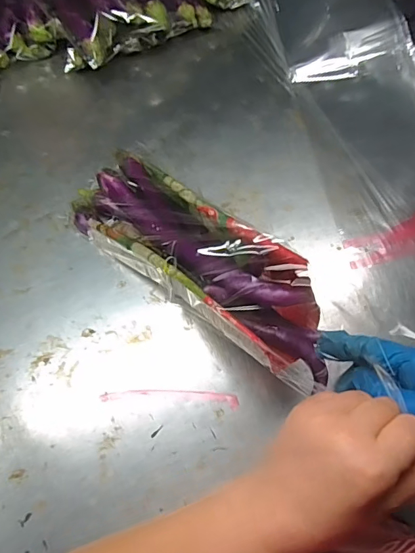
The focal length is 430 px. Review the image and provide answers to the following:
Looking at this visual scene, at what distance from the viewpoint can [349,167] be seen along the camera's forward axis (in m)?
0.61

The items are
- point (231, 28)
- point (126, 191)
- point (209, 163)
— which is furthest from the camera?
point (231, 28)

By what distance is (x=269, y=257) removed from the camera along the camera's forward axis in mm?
408

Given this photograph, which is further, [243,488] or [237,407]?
[237,407]

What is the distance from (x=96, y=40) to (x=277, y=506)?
0.61 metres

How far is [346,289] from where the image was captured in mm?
542

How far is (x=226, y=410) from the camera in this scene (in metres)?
0.50

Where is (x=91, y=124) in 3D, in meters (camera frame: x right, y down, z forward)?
(-0.166, -0.218, 0.672)

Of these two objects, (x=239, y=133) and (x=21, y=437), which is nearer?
(x=21, y=437)

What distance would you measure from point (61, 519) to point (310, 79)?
680mm

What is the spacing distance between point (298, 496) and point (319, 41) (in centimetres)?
67.7

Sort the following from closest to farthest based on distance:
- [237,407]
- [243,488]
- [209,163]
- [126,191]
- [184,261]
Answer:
1. [243,488]
2. [184,261]
3. [237,407]
4. [126,191]
5. [209,163]

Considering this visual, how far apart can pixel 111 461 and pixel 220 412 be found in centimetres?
13.4

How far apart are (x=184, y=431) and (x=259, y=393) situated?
9.9 centimetres

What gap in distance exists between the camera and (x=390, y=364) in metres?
0.29

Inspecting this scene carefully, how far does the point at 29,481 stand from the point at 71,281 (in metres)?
0.24

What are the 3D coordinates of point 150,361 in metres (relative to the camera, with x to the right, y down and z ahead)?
(-0.069, 0.107, 0.523)

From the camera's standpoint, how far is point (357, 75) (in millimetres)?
660

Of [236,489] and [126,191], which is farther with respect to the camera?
[126,191]

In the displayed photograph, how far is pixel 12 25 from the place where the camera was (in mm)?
669

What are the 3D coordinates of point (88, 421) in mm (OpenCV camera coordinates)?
(-137, 172, 499)

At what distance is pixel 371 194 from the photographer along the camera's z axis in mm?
589

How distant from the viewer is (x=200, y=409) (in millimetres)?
497
